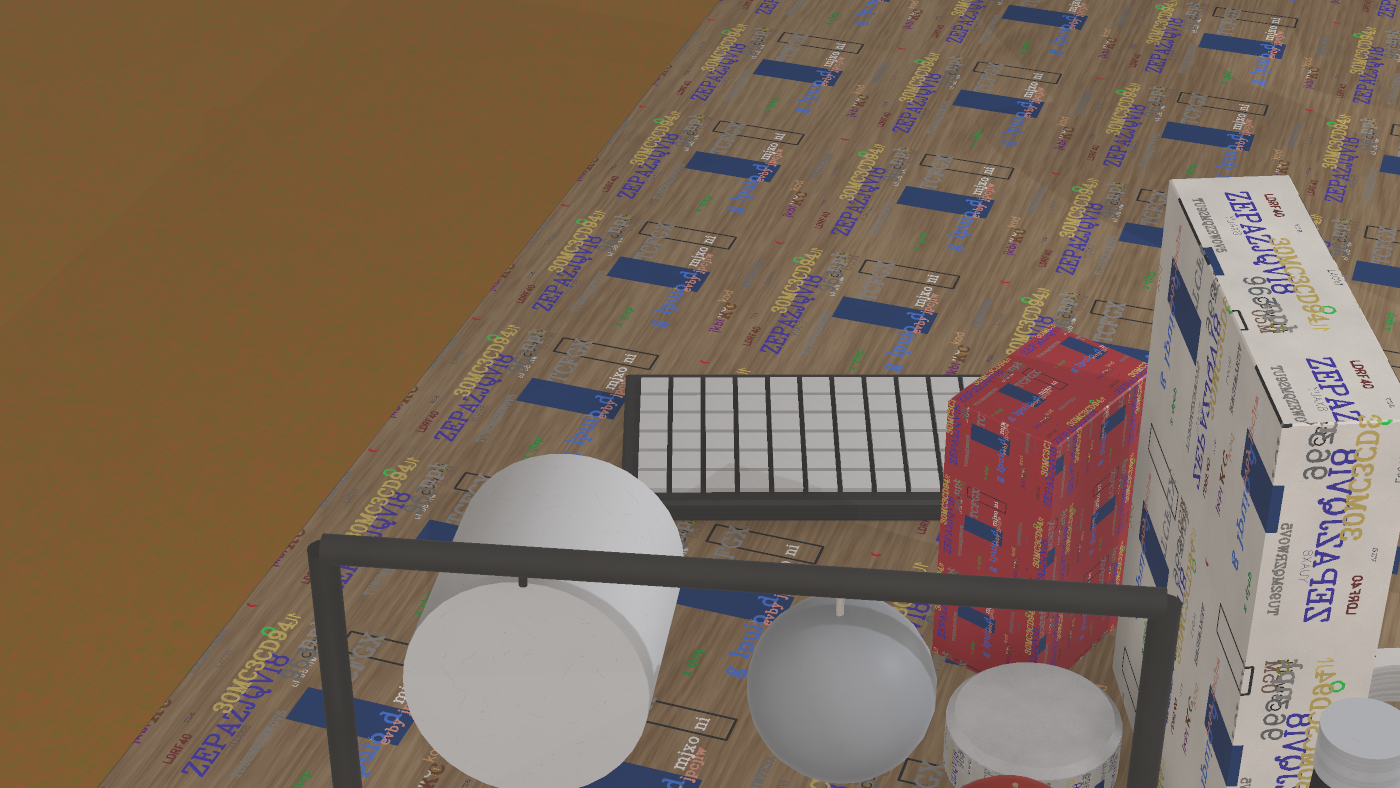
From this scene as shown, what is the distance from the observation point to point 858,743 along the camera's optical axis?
0.865 metres

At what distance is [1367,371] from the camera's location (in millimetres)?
1018

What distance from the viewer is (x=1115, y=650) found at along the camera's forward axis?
1.300m

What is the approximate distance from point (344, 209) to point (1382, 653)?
6.270ft

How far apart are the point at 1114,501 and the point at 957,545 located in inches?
3.23

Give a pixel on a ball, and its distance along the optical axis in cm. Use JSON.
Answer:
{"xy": [841, 689], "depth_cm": 86.1}

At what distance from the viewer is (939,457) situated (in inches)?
56.76

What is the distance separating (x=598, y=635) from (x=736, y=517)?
0.527 m

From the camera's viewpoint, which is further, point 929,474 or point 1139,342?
point 1139,342

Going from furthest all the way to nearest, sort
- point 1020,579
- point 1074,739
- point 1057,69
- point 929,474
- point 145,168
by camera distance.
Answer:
1. point 145,168
2. point 1057,69
3. point 929,474
4. point 1074,739
5. point 1020,579

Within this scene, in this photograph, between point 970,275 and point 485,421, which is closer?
point 485,421

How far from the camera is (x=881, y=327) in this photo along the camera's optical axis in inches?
62.26

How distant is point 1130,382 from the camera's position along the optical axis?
124.5cm

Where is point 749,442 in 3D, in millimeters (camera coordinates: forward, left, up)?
(1449, -28, -28)

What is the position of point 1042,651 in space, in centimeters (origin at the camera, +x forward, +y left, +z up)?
(127.3, -17.1, -12.9)

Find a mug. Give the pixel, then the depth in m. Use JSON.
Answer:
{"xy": [544, 642], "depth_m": 0.892}

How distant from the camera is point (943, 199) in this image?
5.626ft

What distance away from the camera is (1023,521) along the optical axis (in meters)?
1.236
